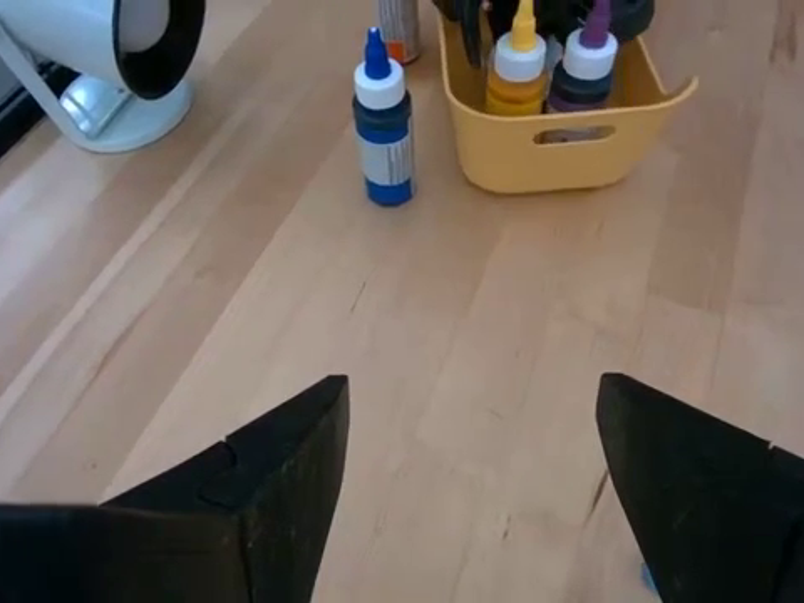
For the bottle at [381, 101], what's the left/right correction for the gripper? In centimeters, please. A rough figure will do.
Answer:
3 centimeters left to line up with the bottle at [381, 101].
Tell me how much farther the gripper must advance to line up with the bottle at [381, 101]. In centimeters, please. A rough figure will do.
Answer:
Around 22 centimeters forward.
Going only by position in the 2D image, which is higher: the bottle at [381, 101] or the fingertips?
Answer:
In the 2D image, the bottle at [381, 101] appears higher than the fingertips.
